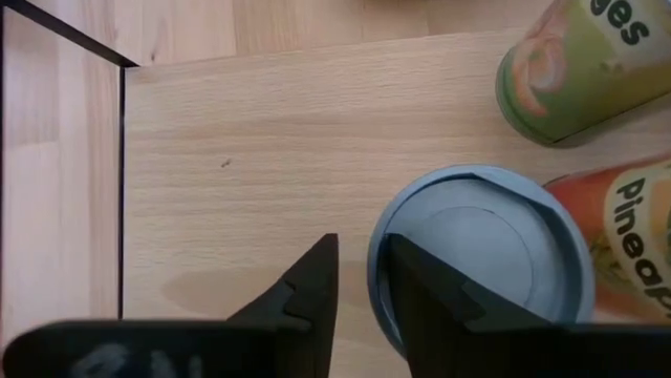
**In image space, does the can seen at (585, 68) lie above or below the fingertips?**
above

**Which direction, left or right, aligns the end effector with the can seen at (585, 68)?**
right

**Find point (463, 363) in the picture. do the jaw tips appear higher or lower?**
higher

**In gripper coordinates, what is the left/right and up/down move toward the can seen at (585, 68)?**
8.4cm right / 5.3cm up

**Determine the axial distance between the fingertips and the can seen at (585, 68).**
3.9cm

